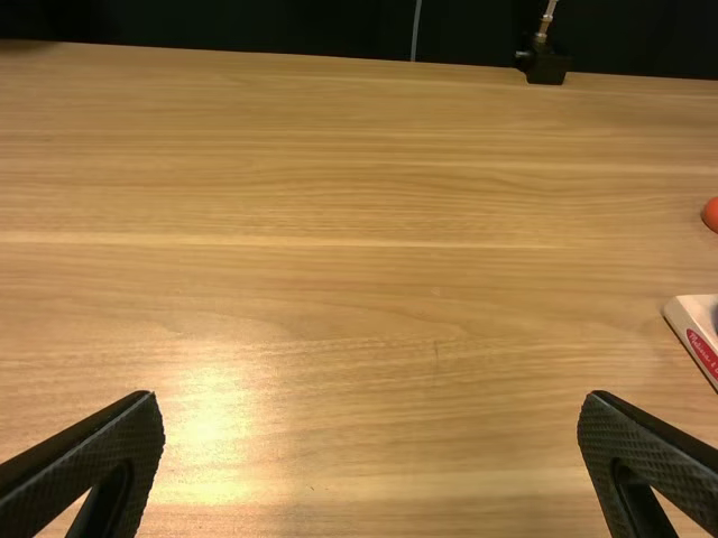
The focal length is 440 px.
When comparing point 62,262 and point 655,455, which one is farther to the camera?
point 62,262

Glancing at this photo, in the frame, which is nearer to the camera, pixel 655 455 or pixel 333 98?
pixel 655 455

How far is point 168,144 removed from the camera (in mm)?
383

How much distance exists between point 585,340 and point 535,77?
403mm

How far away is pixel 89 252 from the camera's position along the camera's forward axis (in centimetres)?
28.4

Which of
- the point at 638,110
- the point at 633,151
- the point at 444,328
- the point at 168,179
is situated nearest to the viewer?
the point at 444,328

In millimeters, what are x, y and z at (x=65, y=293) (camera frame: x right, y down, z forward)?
(-177, 16, 259)

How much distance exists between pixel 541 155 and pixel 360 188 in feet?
0.618

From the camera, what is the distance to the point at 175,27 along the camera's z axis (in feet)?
1.736

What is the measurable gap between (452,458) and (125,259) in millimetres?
231

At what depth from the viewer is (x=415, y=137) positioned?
0.425 metres

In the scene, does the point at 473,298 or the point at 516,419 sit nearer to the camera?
the point at 516,419

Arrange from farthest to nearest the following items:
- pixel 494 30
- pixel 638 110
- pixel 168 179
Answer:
1. pixel 494 30
2. pixel 638 110
3. pixel 168 179

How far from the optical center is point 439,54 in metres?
0.563

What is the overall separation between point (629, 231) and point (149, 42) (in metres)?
0.571

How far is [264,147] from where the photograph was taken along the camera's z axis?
39.1 centimetres

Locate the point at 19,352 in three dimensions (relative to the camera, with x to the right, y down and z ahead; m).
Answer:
(-0.181, 0.045, 0.229)

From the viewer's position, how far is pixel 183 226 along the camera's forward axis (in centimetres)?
30.8

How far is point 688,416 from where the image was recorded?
9.12 inches

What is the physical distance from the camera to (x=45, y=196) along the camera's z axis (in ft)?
1.052

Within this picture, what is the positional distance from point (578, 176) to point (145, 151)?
383 mm

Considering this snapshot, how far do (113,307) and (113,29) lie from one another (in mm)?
444

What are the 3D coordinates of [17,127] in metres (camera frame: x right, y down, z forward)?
(-0.306, -0.124, 0.385)
